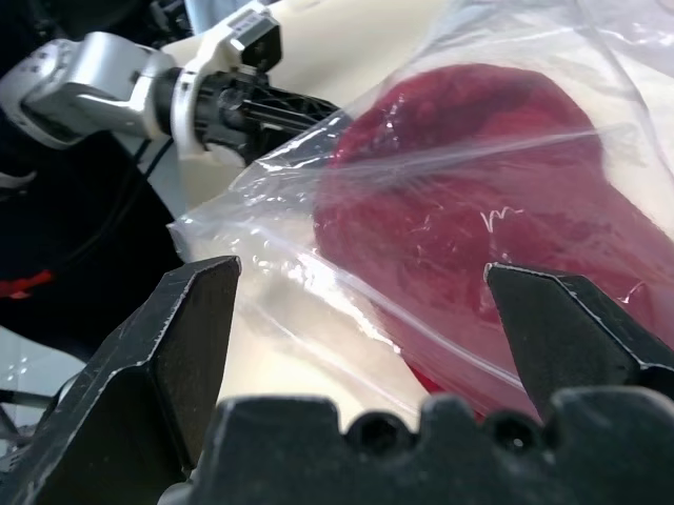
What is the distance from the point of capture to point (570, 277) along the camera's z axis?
7.7 cm

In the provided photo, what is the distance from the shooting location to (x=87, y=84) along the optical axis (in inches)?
10.32

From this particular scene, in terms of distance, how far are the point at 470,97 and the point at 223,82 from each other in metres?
0.153

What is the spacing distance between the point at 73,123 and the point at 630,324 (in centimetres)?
34.6

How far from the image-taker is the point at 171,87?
10.75 inches

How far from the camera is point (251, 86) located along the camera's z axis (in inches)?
10.42

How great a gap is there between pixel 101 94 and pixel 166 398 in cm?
27.1

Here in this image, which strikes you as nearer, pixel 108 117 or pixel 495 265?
pixel 495 265

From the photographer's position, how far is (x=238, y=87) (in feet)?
0.867

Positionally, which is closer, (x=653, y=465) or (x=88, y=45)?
(x=653, y=465)

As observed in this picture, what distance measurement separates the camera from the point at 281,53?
31.2 cm

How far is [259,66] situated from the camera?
0.299 metres

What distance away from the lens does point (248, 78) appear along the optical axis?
27.1 cm

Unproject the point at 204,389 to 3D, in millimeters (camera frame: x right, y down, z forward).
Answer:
(-22, 24, 73)

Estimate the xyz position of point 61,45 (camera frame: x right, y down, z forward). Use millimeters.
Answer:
(-188, -143, 286)

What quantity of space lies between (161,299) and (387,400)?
16.0cm

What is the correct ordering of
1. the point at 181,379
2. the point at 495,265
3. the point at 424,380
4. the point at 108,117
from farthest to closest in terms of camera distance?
the point at 108,117, the point at 424,380, the point at 495,265, the point at 181,379

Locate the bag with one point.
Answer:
[317,285]
